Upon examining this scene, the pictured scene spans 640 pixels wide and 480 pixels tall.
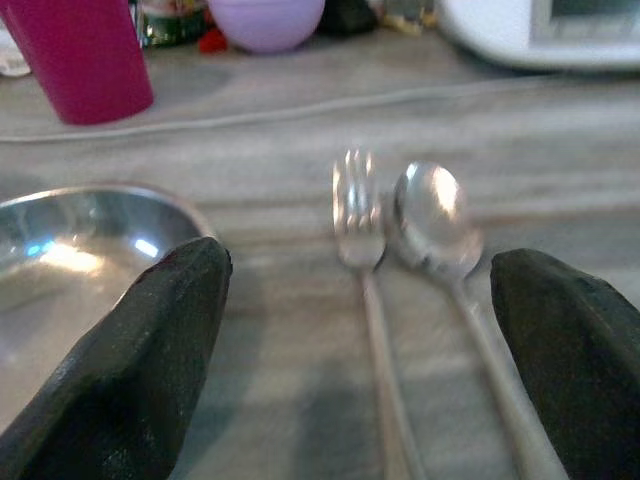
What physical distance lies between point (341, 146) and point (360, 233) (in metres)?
0.105

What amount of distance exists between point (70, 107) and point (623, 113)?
0.424 meters

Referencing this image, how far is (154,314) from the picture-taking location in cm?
6.6

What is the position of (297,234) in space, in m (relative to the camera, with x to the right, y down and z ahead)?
(-0.011, -0.001, 0.204)

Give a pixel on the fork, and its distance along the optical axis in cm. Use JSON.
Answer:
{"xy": [362, 251], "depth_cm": 18.3}

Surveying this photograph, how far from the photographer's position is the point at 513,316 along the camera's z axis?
0.300ft

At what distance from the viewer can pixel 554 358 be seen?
7.5 cm

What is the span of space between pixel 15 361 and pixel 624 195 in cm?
29.2

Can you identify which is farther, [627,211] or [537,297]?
[627,211]

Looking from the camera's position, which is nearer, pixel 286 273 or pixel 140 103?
pixel 286 273

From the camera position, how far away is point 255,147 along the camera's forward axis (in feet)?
0.941

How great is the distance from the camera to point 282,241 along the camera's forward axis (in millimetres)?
200

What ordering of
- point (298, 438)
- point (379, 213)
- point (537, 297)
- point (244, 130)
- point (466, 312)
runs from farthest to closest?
1. point (244, 130)
2. point (379, 213)
3. point (466, 312)
4. point (298, 438)
5. point (537, 297)

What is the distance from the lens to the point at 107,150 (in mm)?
302

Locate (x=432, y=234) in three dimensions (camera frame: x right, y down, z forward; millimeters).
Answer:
(51, -1, 181)

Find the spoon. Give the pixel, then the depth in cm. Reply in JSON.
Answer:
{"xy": [440, 224], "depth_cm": 18.5}

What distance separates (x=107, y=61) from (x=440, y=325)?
0.320 metres

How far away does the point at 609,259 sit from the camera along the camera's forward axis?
6.94 inches

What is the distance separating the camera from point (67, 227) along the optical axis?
198 millimetres
